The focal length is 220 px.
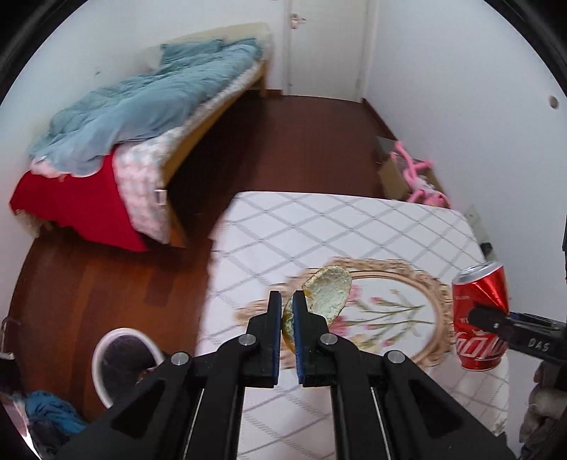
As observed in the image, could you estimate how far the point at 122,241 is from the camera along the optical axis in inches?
28.15

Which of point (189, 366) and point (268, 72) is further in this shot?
point (268, 72)

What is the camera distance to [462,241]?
14.50 inches

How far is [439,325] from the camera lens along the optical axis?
0.879 feet

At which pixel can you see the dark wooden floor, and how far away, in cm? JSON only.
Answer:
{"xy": [106, 276], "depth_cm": 75.4}

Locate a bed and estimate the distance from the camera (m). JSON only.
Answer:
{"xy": [148, 116], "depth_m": 0.479}

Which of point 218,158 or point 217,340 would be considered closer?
point 217,340

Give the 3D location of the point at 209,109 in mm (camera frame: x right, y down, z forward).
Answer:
(-315, -543, 747)

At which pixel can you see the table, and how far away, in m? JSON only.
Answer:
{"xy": [269, 226], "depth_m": 0.381}

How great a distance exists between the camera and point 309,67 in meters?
1.775

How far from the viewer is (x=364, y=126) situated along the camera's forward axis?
1625 millimetres

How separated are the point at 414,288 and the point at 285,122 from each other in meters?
1.652

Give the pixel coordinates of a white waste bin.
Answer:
(106, 357)

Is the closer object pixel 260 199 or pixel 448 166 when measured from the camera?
pixel 260 199

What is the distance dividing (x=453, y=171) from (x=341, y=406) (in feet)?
3.745

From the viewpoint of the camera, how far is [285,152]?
129.4 cm

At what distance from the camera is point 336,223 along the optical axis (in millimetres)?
387

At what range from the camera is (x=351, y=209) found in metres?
0.409

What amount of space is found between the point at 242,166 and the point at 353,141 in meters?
0.842

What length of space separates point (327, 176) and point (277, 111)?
1.042 meters

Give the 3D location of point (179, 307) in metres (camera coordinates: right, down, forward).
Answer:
(-0.389, 0.249, 0.710)
